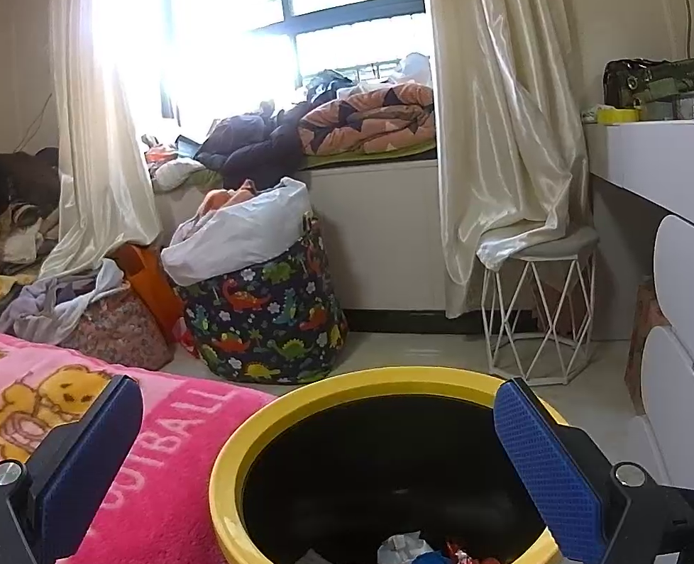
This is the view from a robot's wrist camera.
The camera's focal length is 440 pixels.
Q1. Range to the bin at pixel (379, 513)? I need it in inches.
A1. 16.7 in.

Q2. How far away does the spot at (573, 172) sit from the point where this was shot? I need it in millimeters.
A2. About 1106 mm from the camera.

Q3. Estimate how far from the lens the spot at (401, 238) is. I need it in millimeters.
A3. It's about 1535 mm away.

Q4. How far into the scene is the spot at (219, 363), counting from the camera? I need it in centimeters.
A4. The depth is 142.2 cm.

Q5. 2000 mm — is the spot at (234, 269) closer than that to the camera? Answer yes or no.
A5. Yes

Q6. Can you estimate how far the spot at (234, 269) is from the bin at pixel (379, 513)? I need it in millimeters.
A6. Estimated: 932 mm.

